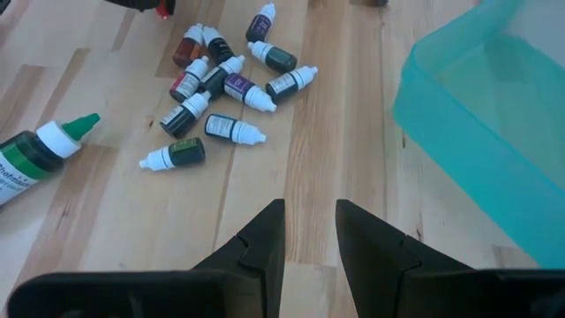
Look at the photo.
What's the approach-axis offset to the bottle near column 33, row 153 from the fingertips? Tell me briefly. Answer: 97 mm from the fingertips.
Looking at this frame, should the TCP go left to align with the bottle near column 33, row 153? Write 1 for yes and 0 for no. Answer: 1
